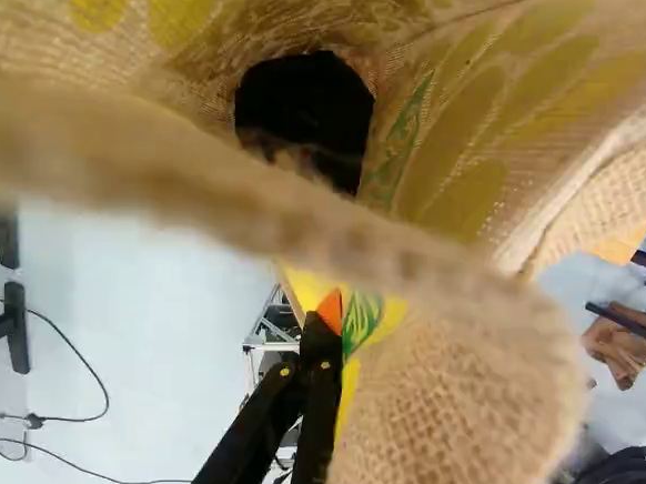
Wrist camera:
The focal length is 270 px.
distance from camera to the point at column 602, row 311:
1.19 m
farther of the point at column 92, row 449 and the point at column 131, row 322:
the point at column 92, row 449
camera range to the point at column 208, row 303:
1.29 m
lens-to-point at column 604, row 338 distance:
1.19 m
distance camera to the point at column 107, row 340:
1.35 m
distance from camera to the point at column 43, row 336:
1.34 m
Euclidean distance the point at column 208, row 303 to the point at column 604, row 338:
1.98 m
